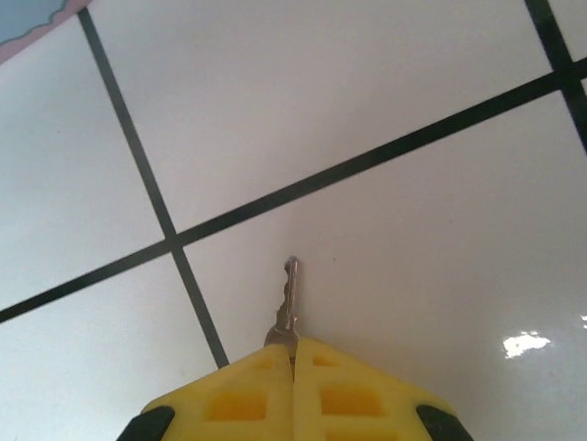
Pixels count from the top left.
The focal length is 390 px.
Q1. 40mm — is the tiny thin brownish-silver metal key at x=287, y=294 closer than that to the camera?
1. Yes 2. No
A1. 2

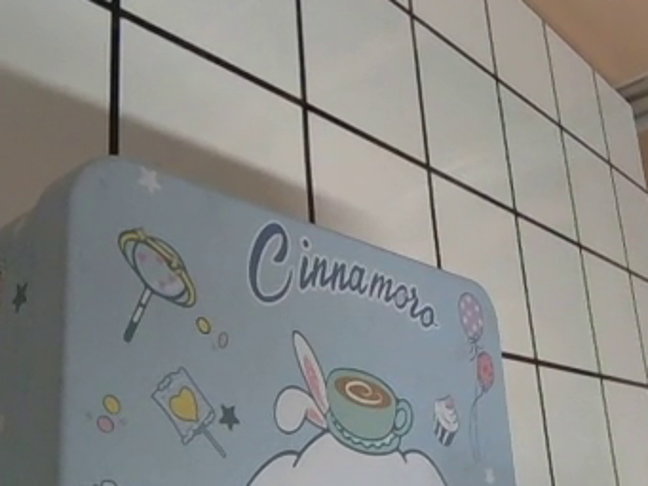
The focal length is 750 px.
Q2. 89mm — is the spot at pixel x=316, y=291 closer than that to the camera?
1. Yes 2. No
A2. 2

